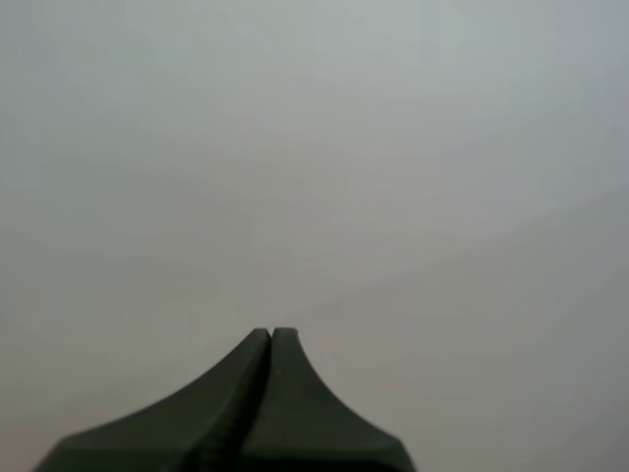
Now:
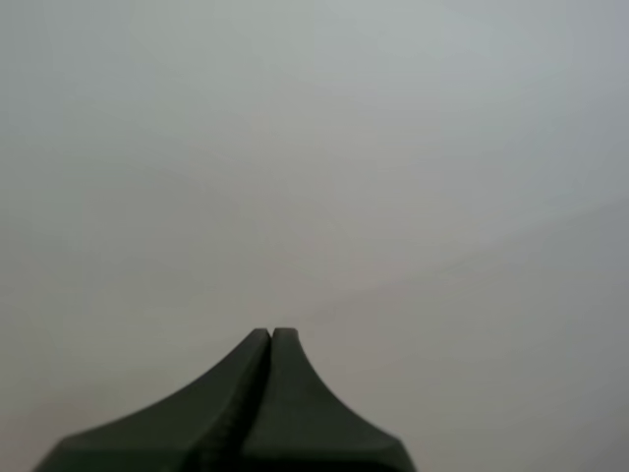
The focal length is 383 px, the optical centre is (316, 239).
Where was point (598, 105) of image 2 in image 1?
[604, 89]
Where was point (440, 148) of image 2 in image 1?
[444, 139]
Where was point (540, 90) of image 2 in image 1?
[544, 77]
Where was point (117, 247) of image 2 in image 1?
[124, 248]
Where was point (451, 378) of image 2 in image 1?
[462, 370]
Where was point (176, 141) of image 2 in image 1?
[179, 140]
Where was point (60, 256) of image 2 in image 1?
[69, 259]
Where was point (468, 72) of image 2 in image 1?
[470, 60]
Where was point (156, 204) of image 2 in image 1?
[162, 204]
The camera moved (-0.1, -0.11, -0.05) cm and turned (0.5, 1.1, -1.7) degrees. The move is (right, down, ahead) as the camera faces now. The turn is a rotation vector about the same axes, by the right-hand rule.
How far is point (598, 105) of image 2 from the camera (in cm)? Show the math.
In image 1: (604, 89)
Lens distortion: small
Without the rotation = (604, 89) rotated by (-0.5, -1.1, 1.7) degrees = (596, 103)
Parallax in x = 596 − 598 = -2 px, too small to triangulate
Estimated depth ≈ 27.1 cm
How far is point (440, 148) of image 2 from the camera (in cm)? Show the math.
In image 1: (444, 139)
Lens distortion: small
Without the rotation = (444, 139) rotated by (-0.5, -1.1, 1.7) degrees = (438, 147)
Parallax in x = 438 − 440 = -2 px, too small to triangulate
Estimated depth ≈ 27.8 cm
